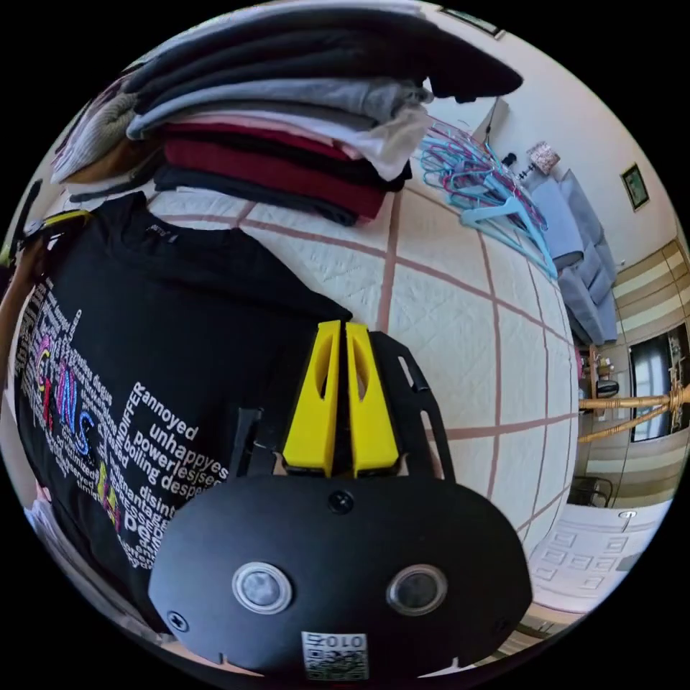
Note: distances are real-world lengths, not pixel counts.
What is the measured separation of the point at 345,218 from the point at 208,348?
184 mm

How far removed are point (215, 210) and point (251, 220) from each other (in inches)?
2.16

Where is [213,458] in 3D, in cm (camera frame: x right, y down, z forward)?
(-10.2, 8.3, 12.3)

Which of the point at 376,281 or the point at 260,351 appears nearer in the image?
the point at 260,351

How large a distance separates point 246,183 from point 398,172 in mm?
165

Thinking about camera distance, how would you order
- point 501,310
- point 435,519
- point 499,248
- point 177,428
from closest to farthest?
point 435,519 < point 177,428 < point 501,310 < point 499,248

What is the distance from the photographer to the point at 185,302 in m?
0.140

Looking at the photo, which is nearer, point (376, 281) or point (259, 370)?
point (259, 370)

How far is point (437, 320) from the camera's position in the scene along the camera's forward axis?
209mm

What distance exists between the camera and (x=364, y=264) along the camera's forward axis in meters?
0.202

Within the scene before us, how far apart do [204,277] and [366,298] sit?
0.508 ft

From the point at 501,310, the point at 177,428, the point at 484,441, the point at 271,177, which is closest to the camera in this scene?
the point at 177,428

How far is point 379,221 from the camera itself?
227 mm

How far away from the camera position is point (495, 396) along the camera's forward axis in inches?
8.19

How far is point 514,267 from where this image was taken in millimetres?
302

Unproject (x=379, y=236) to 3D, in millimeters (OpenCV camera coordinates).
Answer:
(40, -137, 219)

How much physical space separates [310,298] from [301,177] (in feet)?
0.407

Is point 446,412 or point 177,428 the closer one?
point 177,428

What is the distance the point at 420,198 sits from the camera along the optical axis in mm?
271

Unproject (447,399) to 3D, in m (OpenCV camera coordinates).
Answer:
(0.105, 0.051, 0.189)

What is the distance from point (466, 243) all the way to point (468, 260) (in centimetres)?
4.1

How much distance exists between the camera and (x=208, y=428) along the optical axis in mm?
125

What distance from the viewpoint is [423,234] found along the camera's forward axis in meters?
0.242
